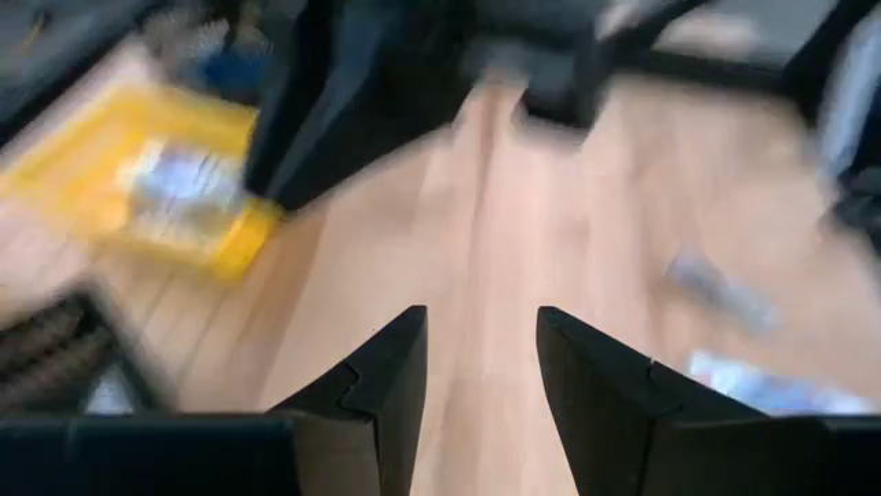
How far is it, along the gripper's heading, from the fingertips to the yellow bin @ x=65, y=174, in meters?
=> 0.201 meters
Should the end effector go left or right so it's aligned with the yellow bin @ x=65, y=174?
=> Left
